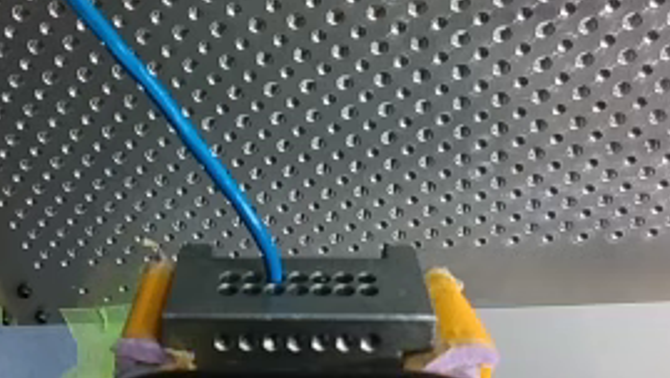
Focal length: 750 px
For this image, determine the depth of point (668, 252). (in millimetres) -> About 481 millimetres from the camera.
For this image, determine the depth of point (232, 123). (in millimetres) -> About 421 millimetres from the camera.
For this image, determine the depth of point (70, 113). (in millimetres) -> About 420 millimetres from the camera.
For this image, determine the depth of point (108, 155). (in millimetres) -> About 441 millimetres from the camera.
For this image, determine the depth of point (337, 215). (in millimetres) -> About 470 millimetres from the camera.
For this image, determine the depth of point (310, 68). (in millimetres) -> About 394 millimetres from the camera.
